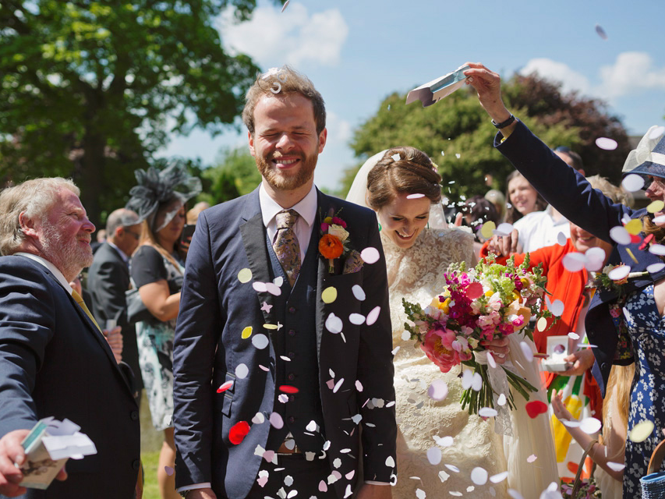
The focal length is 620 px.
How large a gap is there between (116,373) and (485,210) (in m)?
3.91

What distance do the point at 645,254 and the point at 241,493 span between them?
203 cm

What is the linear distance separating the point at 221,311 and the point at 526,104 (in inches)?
1101

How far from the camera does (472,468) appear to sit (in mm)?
3092

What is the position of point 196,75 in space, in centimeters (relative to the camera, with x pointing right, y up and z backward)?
(-395, 504, -1800)

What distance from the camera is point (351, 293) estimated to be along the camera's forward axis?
2637 mm

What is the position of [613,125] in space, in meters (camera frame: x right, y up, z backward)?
(12.05, 5.33, -26.79)

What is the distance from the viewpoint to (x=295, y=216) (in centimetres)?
270

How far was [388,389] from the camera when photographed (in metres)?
2.69

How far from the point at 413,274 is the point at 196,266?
4.57ft

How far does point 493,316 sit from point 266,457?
125 cm

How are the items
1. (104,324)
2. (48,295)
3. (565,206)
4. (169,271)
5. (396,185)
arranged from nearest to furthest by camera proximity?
1. (48,295)
2. (565,206)
3. (396,185)
4. (169,271)
5. (104,324)

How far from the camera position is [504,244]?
467 cm

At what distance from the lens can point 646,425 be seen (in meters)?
2.63

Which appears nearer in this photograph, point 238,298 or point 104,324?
point 238,298

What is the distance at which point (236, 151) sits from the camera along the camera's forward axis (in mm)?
75969

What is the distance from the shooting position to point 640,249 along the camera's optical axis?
284 cm

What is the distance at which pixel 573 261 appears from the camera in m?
2.48

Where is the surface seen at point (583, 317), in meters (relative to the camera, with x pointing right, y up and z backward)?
(1.78, -0.48, -4.44)

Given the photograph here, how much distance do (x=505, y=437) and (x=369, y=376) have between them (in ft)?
3.47

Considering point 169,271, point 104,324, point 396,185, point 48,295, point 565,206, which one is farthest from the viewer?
point 104,324

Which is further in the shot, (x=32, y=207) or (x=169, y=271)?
(x=169, y=271)

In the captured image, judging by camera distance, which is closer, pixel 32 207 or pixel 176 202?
pixel 32 207
